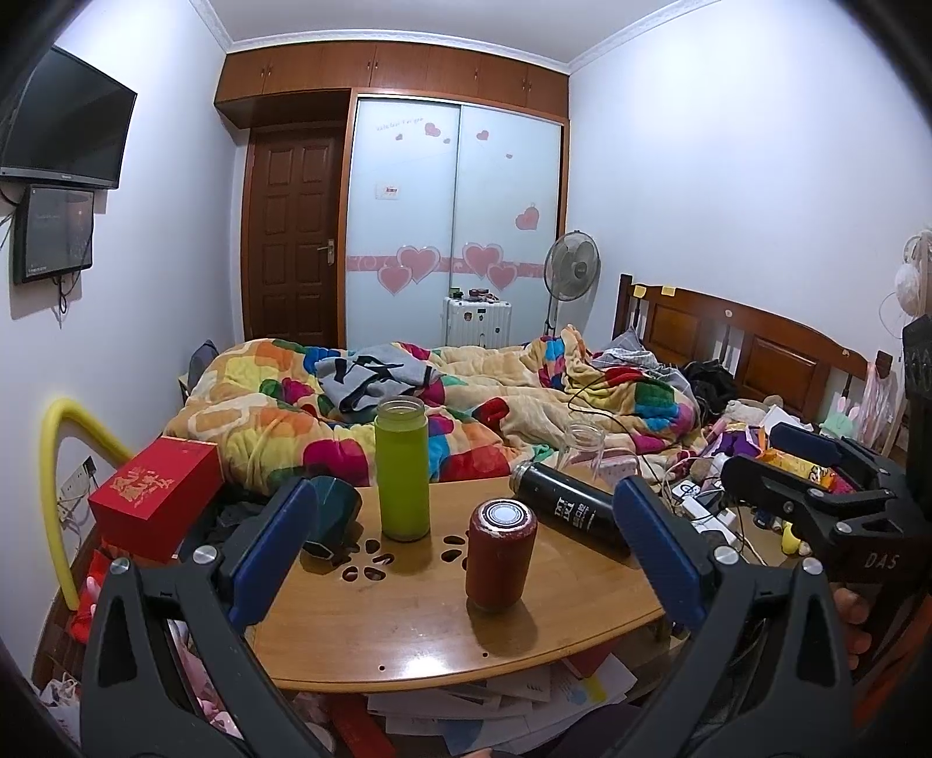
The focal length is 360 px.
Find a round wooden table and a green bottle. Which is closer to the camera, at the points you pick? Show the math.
Round wooden table: at (407, 635), depth ≈ 29.0 cm
Green bottle: at (401, 468), depth ≈ 39.9 cm
Depths: 29.0 < 39.9
Closer: round wooden table
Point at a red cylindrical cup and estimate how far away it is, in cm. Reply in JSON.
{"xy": [500, 561], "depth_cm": 28.9}
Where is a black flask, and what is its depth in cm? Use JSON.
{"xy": [568, 513], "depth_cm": 45.0}
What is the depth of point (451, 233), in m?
2.319
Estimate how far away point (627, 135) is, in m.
1.646
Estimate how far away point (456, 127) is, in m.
2.053
